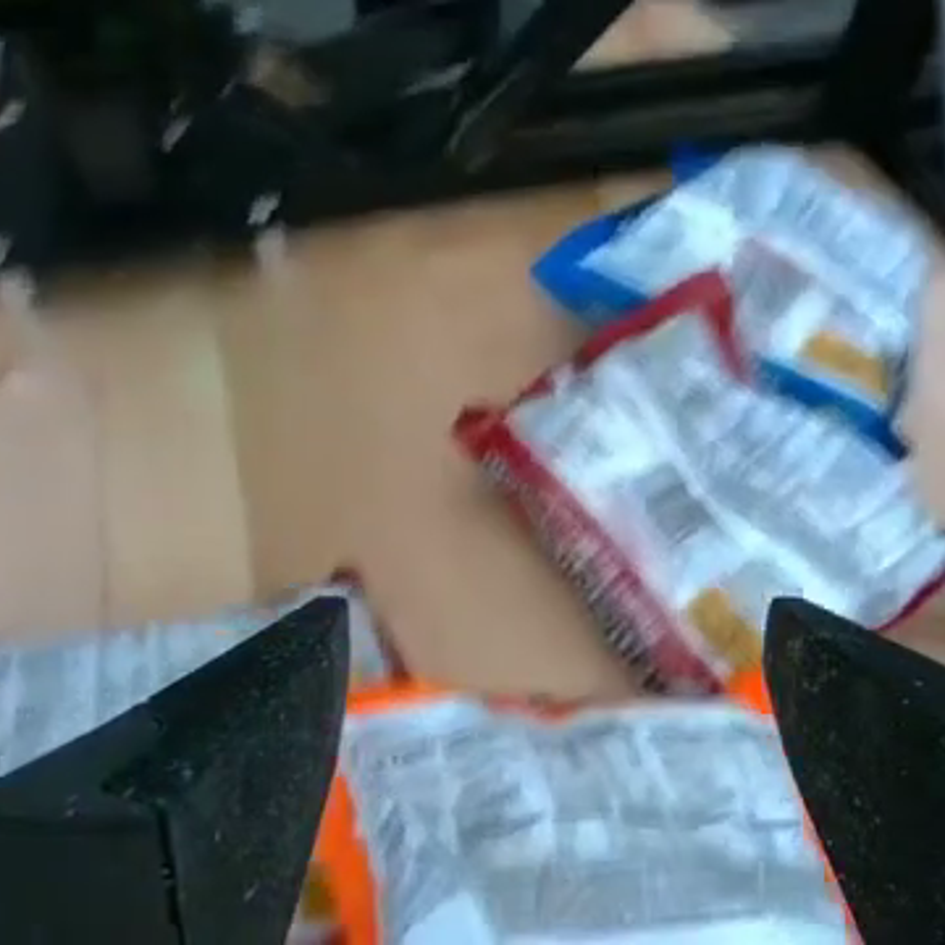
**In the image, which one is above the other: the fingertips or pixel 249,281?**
pixel 249,281

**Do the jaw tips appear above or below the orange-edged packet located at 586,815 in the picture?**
above

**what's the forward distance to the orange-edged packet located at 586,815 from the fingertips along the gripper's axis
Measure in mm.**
43 mm

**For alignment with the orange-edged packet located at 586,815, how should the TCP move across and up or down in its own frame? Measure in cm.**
1.3 cm to the right; 6.8 cm down

